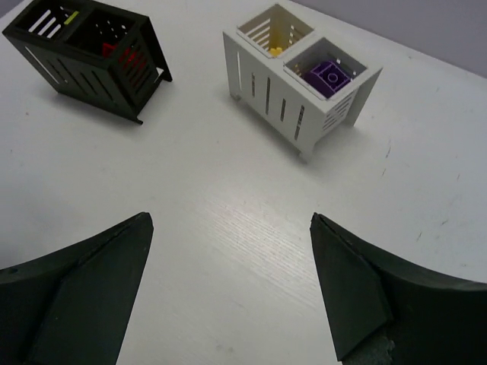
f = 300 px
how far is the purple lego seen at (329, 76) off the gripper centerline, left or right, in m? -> 0.118 right
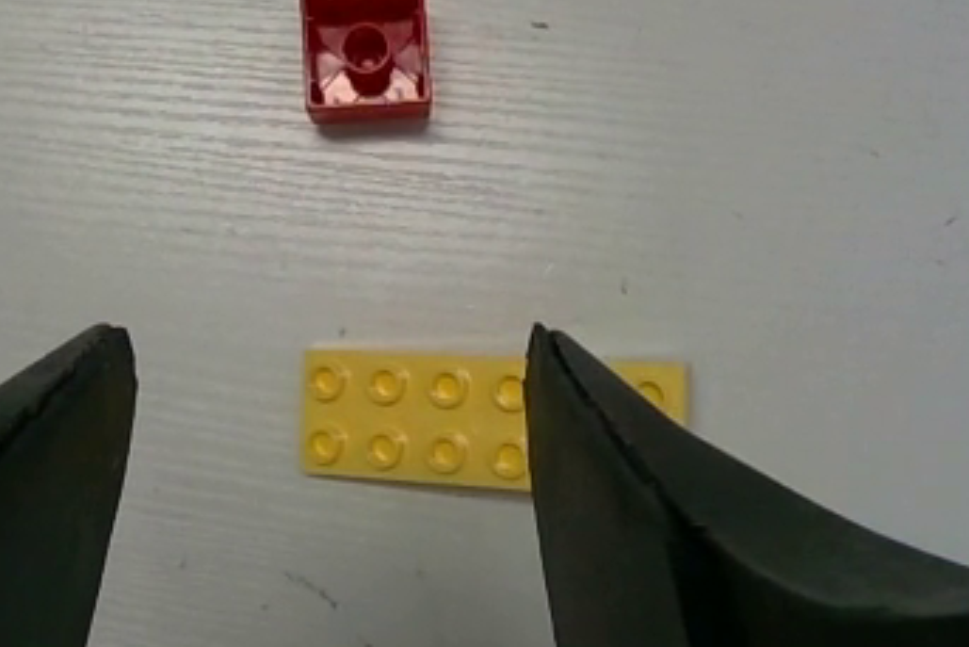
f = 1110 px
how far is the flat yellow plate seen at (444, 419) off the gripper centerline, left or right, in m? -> 0.023 right
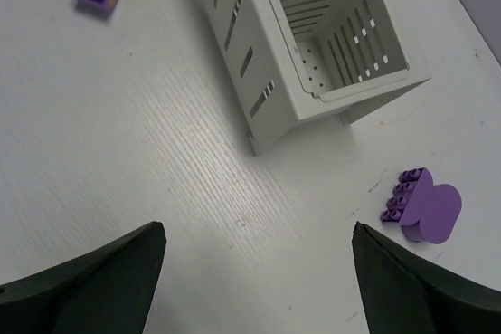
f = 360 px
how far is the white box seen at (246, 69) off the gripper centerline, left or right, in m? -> 0.016 left
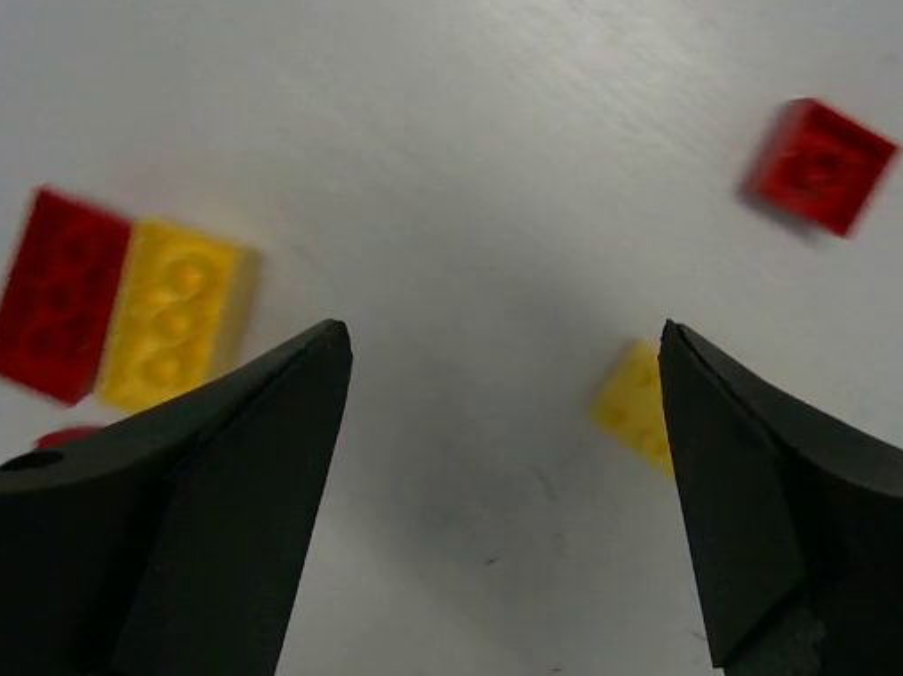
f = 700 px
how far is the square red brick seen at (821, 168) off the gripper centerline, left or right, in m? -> 0.093 right
